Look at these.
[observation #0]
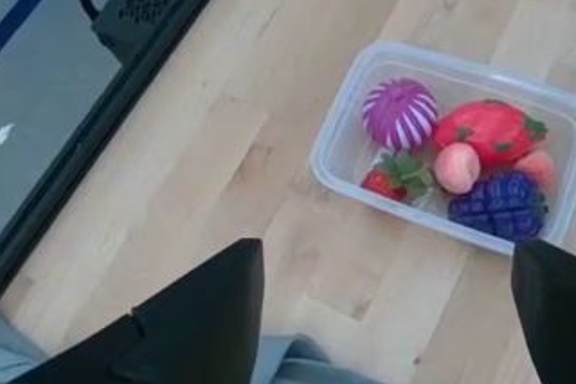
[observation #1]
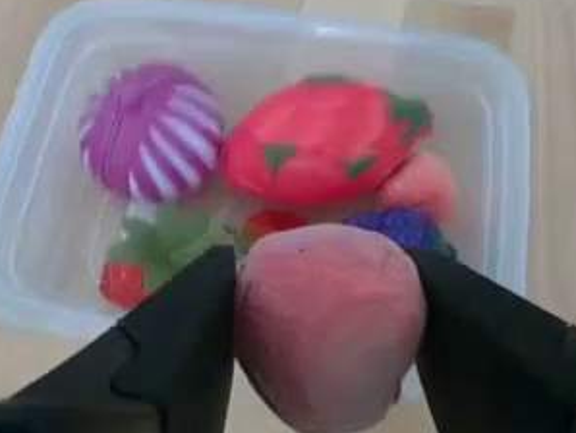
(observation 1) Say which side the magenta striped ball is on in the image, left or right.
Left
